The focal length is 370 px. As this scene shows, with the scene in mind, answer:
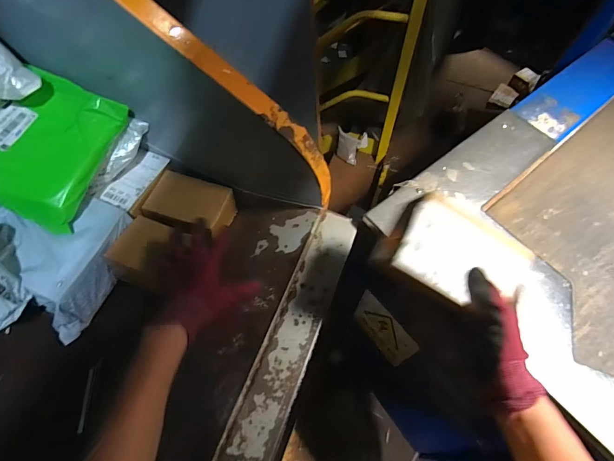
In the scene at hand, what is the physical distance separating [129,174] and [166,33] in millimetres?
296

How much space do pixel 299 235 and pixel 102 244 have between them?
0.306m

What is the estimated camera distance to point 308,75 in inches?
50.51

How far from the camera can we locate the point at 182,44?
0.431 m

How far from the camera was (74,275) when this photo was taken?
526 mm

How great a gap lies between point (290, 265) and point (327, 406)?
83.9cm

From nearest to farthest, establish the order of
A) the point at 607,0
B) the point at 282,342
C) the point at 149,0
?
the point at 149,0, the point at 282,342, the point at 607,0

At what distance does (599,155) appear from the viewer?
71.1 cm

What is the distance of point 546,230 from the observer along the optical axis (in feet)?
2.012

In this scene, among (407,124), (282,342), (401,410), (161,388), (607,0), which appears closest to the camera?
(161,388)

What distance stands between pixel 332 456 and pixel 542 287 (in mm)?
932

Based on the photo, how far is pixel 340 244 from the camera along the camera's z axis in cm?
58.6

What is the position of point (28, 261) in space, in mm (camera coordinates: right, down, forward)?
(-414, 45, 537)

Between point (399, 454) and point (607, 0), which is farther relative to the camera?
point (399, 454)

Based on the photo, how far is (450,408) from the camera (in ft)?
3.070

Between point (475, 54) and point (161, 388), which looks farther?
point (475, 54)

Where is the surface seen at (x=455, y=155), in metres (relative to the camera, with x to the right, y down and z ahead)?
(0.261, -0.133, 0.647)

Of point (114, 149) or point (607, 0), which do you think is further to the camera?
point (607, 0)

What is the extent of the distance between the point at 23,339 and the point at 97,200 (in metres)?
0.241

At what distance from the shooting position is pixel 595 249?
59.8 cm

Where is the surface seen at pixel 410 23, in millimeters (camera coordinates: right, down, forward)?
(329, -662, 1157)

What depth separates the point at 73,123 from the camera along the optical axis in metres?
0.542

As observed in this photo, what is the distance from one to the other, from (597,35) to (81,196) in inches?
43.14
